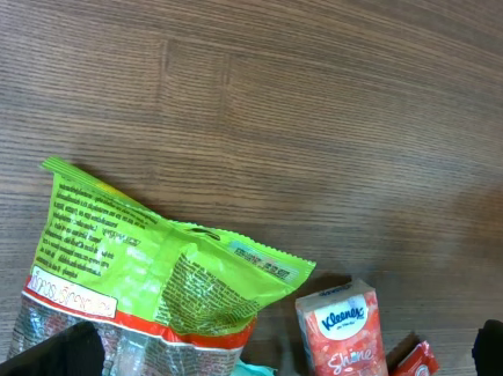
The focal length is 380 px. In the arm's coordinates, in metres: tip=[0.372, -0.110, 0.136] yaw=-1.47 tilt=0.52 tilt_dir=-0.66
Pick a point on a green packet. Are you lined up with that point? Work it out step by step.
Green packet: pixel (169, 278)
Where the gripper would land: (212, 255)
Gap right in the picture: about -0.021 m
Gap up in the picture: about -0.009 m
Picture right, in the arm's axes = (cos(yaw), sin(yaw)) = (cos(-1.47), sin(-1.47)) = (0.101, -0.995)
Picture up, in the arm's axes = (-sin(yaw), cos(yaw)) = (0.995, 0.101)
Move = gap right * picture right + gap up * picture up = -0.021 * (0.101, -0.995) + (-0.009) * (0.995, 0.101) = (-0.011, 0.020) m
Goal = tip + move = (0.372, -0.110) + (-0.011, 0.020) = (0.361, -0.090) m
Length of the move = sqrt((-0.011)^2 + 0.020^2) = 0.023 m
Lined up (within 0.02 m)? 0.023 >= 0.02, so no
